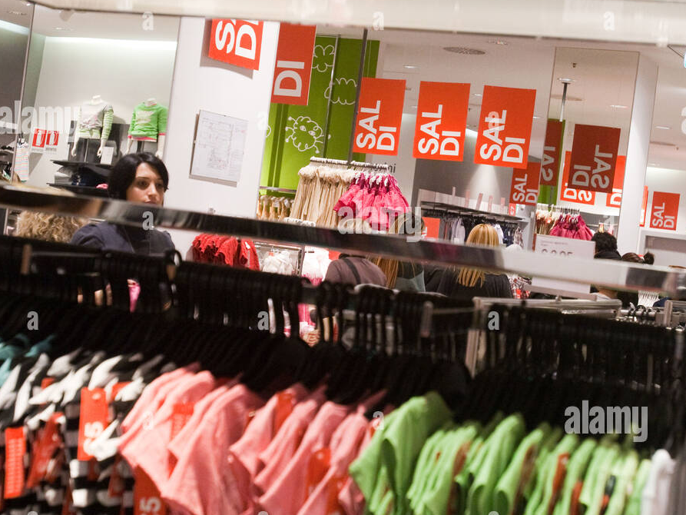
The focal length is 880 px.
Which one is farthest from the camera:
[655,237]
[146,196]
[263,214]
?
[655,237]

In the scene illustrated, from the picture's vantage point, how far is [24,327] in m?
2.11

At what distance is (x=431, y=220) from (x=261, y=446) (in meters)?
9.77

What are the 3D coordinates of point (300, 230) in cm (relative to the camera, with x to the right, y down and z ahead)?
(-8, -5, 176)

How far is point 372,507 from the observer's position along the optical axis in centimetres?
154

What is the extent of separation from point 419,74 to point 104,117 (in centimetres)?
995

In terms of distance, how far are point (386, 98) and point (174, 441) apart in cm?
897

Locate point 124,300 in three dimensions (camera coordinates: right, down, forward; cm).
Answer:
(-53, 10, 215)

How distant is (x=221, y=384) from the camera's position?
187 cm

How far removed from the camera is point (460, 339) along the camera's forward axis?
6.08ft

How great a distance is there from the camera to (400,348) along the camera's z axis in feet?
6.15

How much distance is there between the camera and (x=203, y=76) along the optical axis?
5238mm

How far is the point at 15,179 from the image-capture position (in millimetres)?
5701

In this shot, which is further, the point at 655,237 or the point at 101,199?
the point at 655,237

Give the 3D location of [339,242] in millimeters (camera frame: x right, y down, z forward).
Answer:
(-7, -29, 1714)

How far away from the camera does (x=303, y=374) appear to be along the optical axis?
1831mm

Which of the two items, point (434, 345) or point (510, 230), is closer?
point (434, 345)

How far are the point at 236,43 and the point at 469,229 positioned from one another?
23.7 feet

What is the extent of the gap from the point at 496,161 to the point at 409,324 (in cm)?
847

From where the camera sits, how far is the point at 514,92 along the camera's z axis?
9975 mm

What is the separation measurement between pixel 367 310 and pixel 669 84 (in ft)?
43.2

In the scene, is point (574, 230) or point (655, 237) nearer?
point (574, 230)

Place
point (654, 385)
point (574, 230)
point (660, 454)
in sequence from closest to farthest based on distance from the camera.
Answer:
point (660, 454) → point (654, 385) → point (574, 230)
